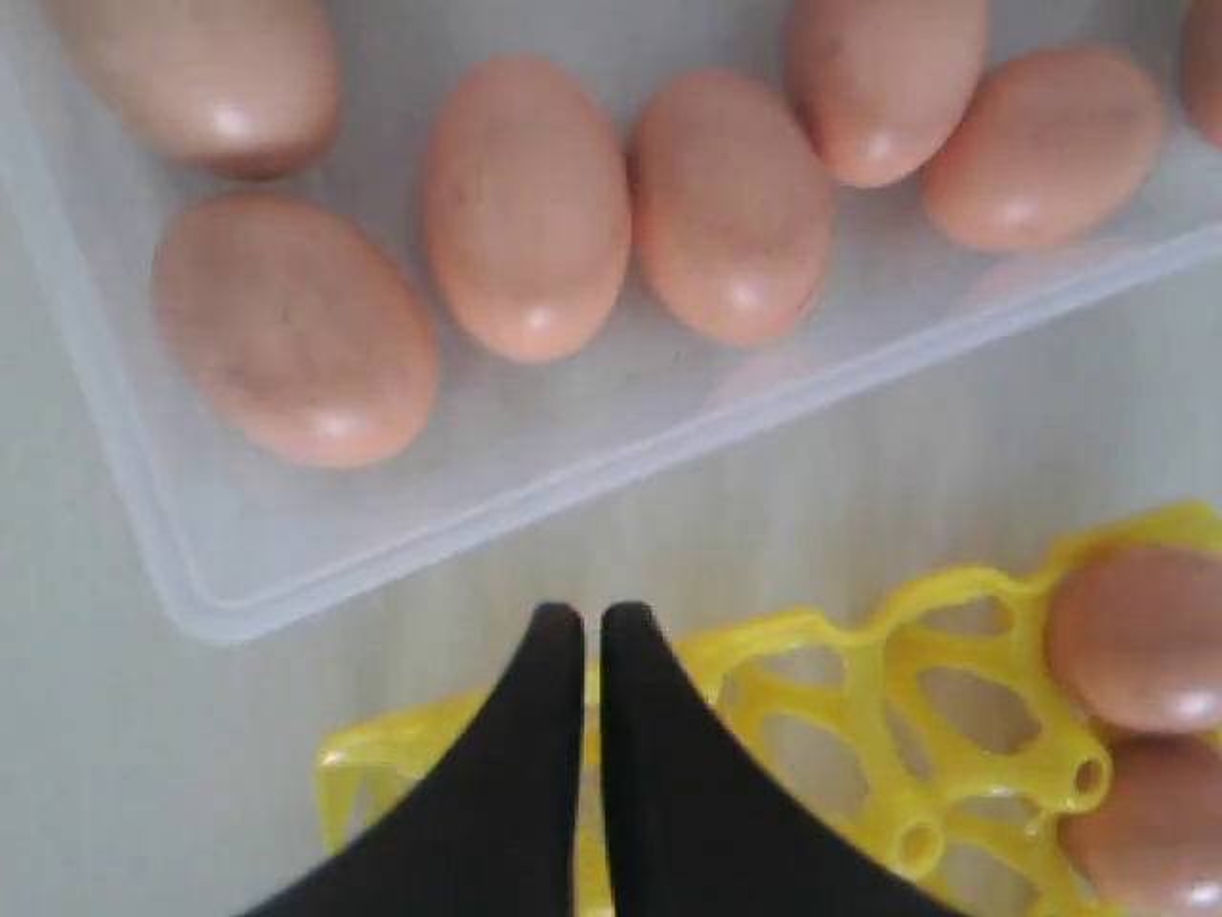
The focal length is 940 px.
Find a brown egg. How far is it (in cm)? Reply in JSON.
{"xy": [294, 325], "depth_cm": 16.9}
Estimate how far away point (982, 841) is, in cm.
24.4
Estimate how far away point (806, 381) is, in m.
0.243
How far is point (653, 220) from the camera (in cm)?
19.4
